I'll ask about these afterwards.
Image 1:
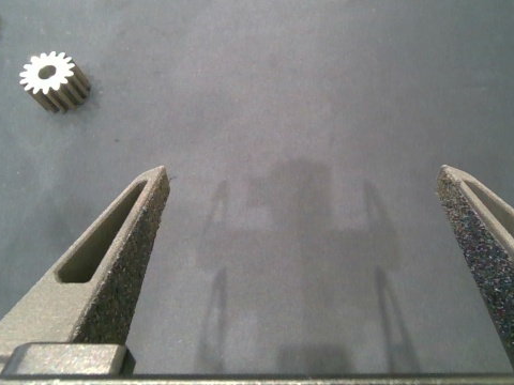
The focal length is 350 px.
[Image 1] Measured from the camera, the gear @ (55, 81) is 27.2 cm away.
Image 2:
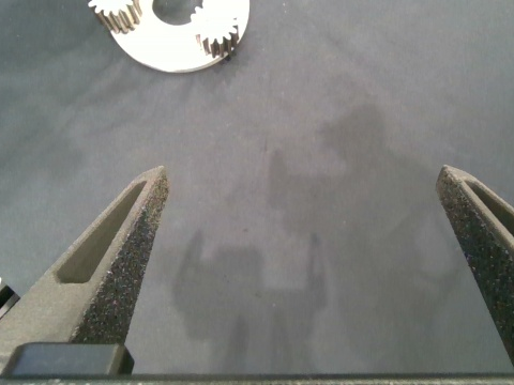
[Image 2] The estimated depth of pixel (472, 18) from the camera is 35.7 cm.
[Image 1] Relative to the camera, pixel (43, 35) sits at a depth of 32.9 cm.
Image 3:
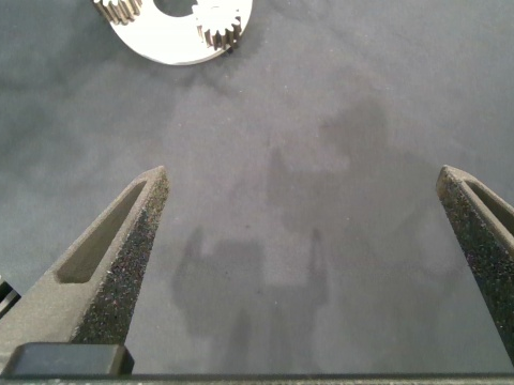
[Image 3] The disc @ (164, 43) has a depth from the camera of 32.3 cm.
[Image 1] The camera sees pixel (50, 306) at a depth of 7.2 cm.
